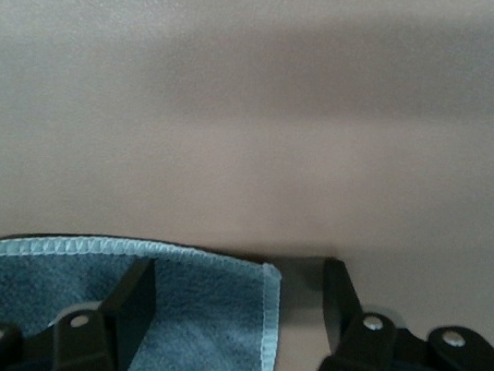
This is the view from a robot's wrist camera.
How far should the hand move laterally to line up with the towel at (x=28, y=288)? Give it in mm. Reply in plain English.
Laterally, the towel at (x=28, y=288) lies away from the gripper tips by 75mm to the left.

